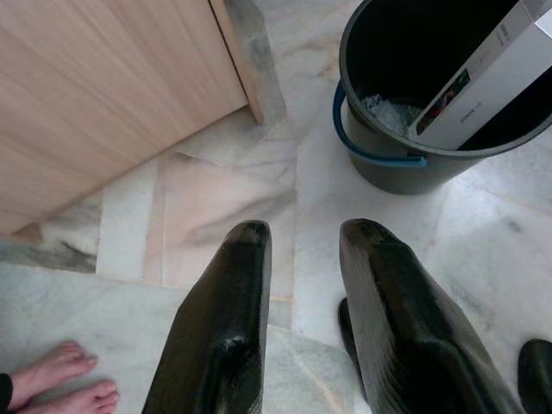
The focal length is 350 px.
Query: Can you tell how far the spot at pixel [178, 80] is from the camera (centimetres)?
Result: 52.8 cm
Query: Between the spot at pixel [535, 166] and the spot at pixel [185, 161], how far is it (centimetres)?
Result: 69.7 cm
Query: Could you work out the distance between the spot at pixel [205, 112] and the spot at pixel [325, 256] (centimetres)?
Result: 34.9 cm
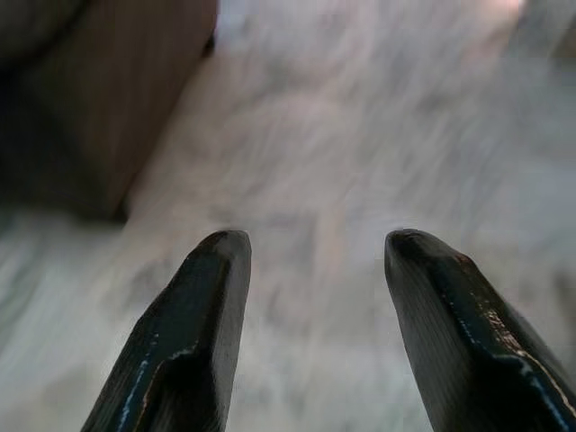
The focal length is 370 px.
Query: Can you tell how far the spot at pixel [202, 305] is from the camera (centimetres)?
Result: 6.4 cm
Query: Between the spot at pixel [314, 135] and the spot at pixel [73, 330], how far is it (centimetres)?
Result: 75.7 cm
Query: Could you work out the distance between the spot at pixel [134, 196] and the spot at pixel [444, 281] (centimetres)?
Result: 98.5 cm
